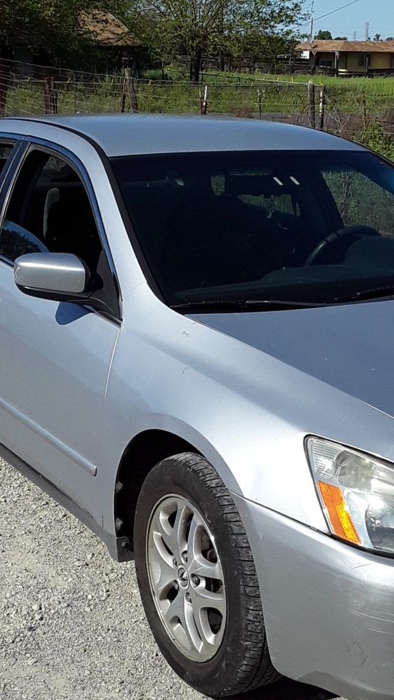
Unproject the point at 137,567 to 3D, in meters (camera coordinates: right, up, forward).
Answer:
(-0.18, -0.67, 3.42)

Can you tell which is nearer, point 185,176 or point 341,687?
point 341,687

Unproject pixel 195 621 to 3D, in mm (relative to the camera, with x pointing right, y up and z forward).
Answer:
(-5, -772, 3160)

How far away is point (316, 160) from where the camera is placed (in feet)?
14.2

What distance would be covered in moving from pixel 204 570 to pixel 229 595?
17cm

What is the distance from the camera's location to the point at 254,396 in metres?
2.92

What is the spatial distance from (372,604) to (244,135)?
7.58 ft

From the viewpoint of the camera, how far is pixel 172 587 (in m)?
3.26

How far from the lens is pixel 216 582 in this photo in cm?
307

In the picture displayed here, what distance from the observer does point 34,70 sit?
19.8 m

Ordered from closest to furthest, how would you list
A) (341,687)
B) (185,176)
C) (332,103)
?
(341,687), (185,176), (332,103)

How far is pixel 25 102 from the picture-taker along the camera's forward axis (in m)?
18.1

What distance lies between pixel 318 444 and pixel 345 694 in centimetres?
62

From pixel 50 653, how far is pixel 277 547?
1.09 m

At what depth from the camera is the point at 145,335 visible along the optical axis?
334 cm

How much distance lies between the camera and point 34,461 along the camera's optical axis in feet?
13.3

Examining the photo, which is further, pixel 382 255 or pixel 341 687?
pixel 382 255

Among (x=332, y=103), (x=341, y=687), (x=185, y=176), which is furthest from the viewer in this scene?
(x=332, y=103)

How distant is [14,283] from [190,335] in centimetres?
107

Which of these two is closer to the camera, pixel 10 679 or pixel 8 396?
pixel 10 679

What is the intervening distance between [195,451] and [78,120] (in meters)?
1.97

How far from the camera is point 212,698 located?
316 cm

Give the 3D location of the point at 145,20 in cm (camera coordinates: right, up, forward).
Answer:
(-214, 1363, 4576)
